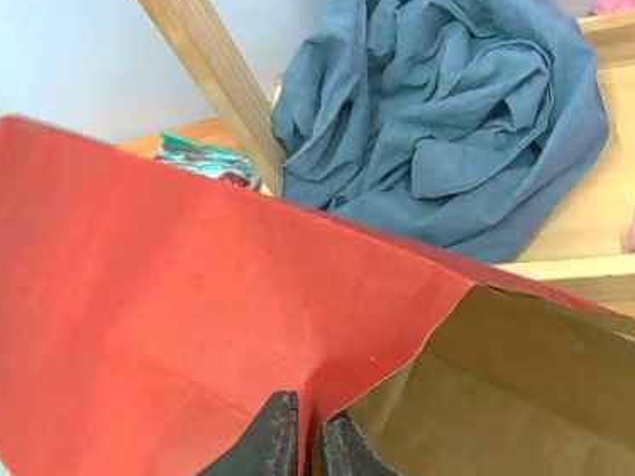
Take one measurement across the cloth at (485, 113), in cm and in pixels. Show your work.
Actual size ~ 23.8 cm
Opposite edges: (297, 55), (600, 149)
Apparent size = sqrt((600 - 297)**2 + (149 - 55)**2) = 317 px
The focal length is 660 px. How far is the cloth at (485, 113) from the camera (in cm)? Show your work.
Distance = focal length * actual size / apparent size = 660 * 23.8 / 317 = 49.6 cm
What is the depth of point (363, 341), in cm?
14.7
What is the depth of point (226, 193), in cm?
18.7
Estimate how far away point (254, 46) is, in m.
0.625
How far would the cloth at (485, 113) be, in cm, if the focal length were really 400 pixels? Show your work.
Distance = focal length * actual size / apparent size = 400 * 23.8 / 317 = 30.0 cm
